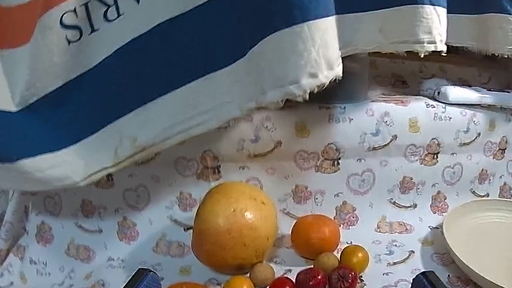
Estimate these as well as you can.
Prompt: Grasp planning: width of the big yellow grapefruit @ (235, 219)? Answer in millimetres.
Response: About 73 mm.

